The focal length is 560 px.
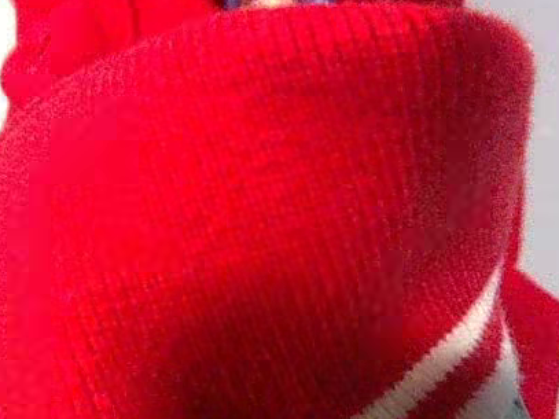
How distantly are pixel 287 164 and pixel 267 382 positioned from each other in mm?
22

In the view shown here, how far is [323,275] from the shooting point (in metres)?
0.05

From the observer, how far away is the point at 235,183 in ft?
0.17

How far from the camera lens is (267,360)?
0.06m

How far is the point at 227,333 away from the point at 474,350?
0.087 ft

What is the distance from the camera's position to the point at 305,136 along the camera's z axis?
0.05 meters

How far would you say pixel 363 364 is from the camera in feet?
0.19

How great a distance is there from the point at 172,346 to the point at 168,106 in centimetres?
2.2

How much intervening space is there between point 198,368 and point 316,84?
1.14 inches

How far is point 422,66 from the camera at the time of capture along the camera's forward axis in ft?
0.16

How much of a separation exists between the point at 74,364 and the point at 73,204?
15mm

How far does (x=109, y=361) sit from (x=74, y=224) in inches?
0.52

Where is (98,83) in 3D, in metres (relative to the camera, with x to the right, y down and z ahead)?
(-0.018, -0.012, 0.053)

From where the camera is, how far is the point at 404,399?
59mm

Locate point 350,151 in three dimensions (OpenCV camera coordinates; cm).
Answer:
(0.6, -0.5, 5.1)

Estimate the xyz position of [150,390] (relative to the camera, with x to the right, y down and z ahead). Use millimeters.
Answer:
(-12, 17, 55)

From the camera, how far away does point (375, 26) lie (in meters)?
0.05

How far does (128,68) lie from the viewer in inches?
2.04
